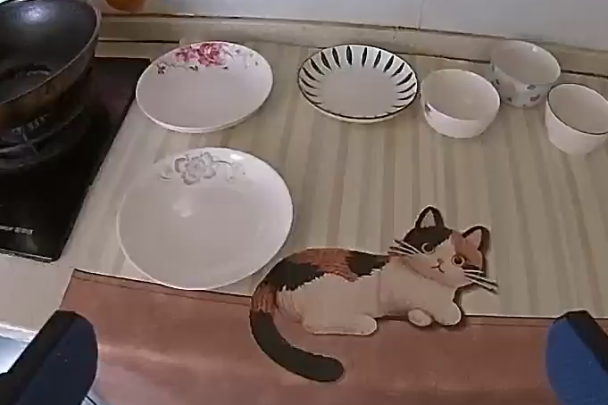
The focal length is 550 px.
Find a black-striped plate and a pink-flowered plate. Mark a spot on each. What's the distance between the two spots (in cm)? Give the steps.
Black-striped plate: at (357, 81), depth ≈ 85.2 cm
Pink-flowered plate: at (205, 86), depth ≈ 84.3 cm
Offset across the image ≈ 23.8 cm
Depth offset = 85.2 - 84.3 = 0.9 cm
Straight-line distance = sqrt(offset across the image^2 + depth offset^2) = sqrt(23.8^2 + 0.9^2) = 23.8 cm
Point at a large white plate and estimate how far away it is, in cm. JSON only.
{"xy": [205, 219], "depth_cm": 66.1}
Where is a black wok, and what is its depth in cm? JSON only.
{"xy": [4, 66], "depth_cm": 73.9}
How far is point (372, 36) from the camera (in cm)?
89.6
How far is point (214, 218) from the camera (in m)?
0.664
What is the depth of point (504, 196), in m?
0.695
